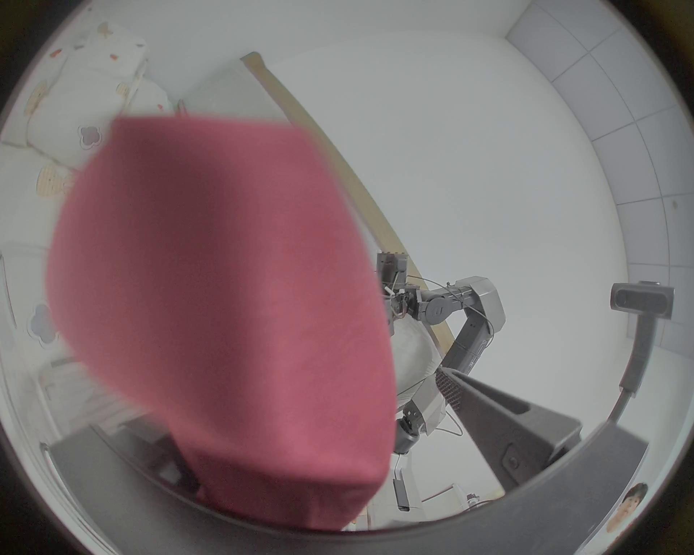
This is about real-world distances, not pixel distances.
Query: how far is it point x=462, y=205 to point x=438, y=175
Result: Point x=438, y=175 lies at a distance from point x=462, y=205 of about 14 cm.
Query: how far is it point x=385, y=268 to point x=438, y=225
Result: Point x=438, y=225 lies at a distance from point x=385, y=268 of about 41 cm.
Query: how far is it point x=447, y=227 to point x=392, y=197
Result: Point x=392, y=197 lies at a distance from point x=447, y=227 of about 22 cm.
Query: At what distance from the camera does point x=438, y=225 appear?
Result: Point x=438, y=225 sits 60 cm from the camera.
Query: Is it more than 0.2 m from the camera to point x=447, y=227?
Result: yes
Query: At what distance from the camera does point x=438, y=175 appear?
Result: In this image, the depth of point x=438, y=175 is roughly 59 cm.
